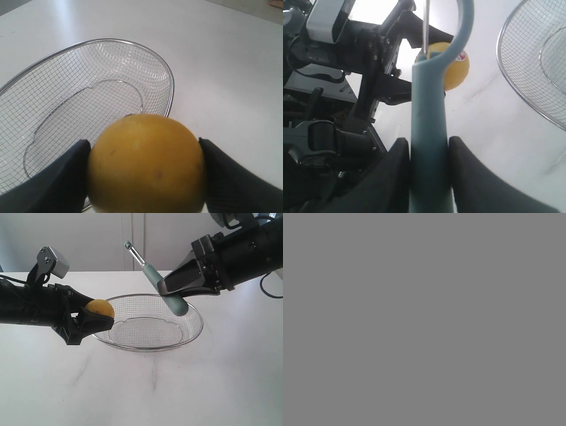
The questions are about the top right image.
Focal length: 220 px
Is the surface at (x=337, y=48) further back in the scene than the surface at (x=437, y=161)? Answer in JSON. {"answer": true}
Estimate the camera's range to the surface at (x=460, y=79). Measure in inches. Answer in JSON. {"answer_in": 9.6}
Work out whether the surface at (x=374, y=8) or the surface at (x=455, y=170) is the more distant one. Answer in JSON. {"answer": "surface at (x=374, y=8)"}
From where this photo was taken, how far away is the surface at (x=459, y=133), in inches? Answer in JSON. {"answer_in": 16.8}
What's the camera depth reading for the surface at (x=300, y=131), in inches? Answer in JSON. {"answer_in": 16.7}
